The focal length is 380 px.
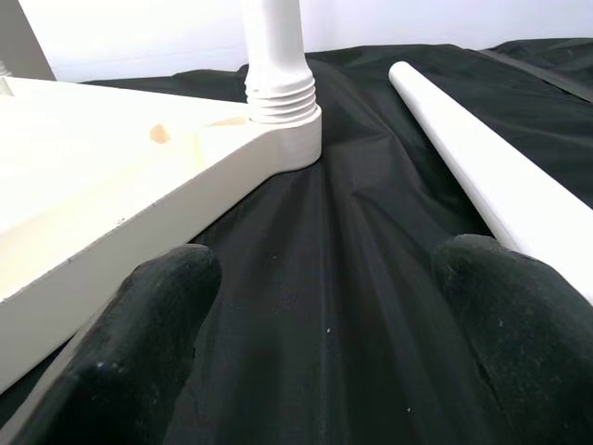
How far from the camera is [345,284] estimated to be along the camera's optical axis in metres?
0.181

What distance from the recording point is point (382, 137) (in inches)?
12.29

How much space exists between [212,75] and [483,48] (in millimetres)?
357

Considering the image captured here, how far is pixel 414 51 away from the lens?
48.1cm

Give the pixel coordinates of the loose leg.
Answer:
(482,176)

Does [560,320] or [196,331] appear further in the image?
[196,331]

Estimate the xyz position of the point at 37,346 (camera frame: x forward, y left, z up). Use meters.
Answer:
(0.155, 0.108, -0.053)

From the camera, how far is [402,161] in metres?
0.273

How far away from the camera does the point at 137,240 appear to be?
7.17 inches

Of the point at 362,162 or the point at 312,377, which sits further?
the point at 362,162

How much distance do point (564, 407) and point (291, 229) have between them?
17.4cm

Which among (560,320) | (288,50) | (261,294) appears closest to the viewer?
(560,320)

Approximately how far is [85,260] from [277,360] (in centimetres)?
9.3

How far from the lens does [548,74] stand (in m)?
0.437

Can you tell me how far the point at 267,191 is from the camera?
262 mm

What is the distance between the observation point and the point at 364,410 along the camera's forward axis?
0.421 ft

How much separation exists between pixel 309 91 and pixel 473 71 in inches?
12.08

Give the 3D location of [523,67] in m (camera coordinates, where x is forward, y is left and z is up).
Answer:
(0.455, -0.279, 0.186)
